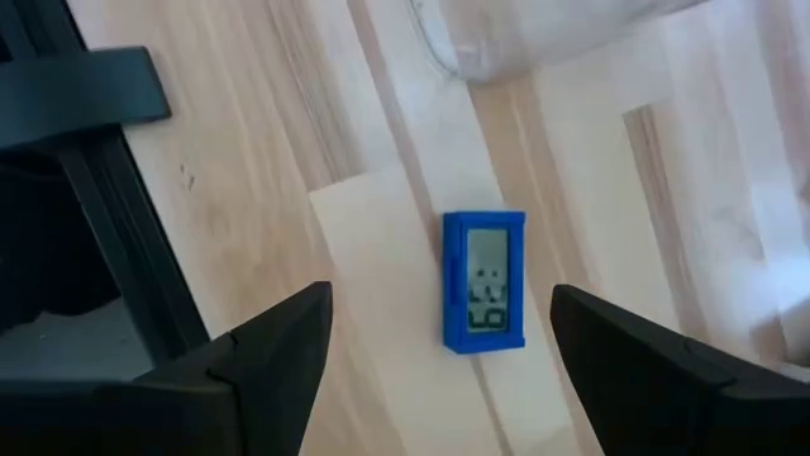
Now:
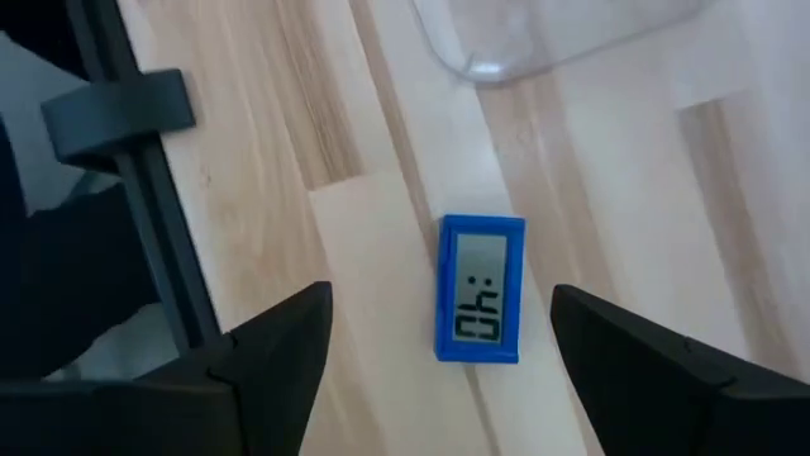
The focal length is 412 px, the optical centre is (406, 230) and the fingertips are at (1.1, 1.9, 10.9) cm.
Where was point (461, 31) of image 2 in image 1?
[453, 29]
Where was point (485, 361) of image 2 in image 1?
[495, 349]
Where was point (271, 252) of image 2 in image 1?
[269, 257]
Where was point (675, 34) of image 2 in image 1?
[620, 47]
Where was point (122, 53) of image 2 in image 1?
[56, 17]
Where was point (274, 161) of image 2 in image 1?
[268, 160]
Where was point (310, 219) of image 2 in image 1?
[314, 222]
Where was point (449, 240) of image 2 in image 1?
[461, 235]
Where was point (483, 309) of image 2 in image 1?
[491, 300]
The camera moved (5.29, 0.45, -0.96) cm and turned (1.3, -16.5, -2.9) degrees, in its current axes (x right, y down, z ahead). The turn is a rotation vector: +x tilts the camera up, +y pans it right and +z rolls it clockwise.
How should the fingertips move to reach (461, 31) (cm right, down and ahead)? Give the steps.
Same point in image 1: (453, 29)
Lens distortion: small
With the camera's turn undone = (453, 29) rotated by (-1.3, 16.5, 2.9) degrees = (591, 30)
Shift in x = 591 - 461 = 130 px
Pixels from centre = 591 - 406 = 185 px
Depth = (focal length * move right - pixels from centre * move ahead) / shift = (412 * 5.29 - 185 * (-0.96)) / 130 = (2179.48 - (-177.6)) / 130 = 2357.08 / 130 = 18.1 cm
Right of the camera = (x - centre x) * depth / focal length = (461 - 406) * 18.1 / 412 = 2.4 cm
Down from the camera = (y - centre y) * depth / focal length = (31 - 230) * 18.1 / 412 = -8.7 cm
From the fingertips = (right, down, depth) - fingertips = (2.4, -8.7, 18.1) - (1.1, 1.9, 10.9) = (1.3, -10.6, 7.2) cm
Would closing now pinch that exact spot? no
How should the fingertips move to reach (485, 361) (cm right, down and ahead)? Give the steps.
Same point in image 1: (495, 349)
Lens distortion: small
With the camera's turn undone = (495, 349) rotated by (-1.3, 16.5, 2.9) degrees = (625, 381)
Shift in x = 625 - 485 = 140 px
Pixels from centre = 625 - 406 = 219 px
Depth = (focal length * move right - pixels from centre * move ahead) / shift = (412 * 5.29 - 219 * (-0.96)) / 140 = (2179.48 - (-210.24)) / 140 = 2389.72 / 140 = 17.1 cm
Right of the camera = (x - centre x) * depth / focal length = (485 - 406) * 17.1 / 412 = 3.3 cm
Down from the camera = (y - centre y) * depth / focal length = (361 - 230) * 17.1 / 412 = 5.4 cm
From the fingertips = (right, down, depth) - fingertips = (3.3, 5.4, 17.1) - (1.1, 1.9, 10.9) = (2.2, 3.5, 6.2) cm
Would closing now pinch that exact spot? no
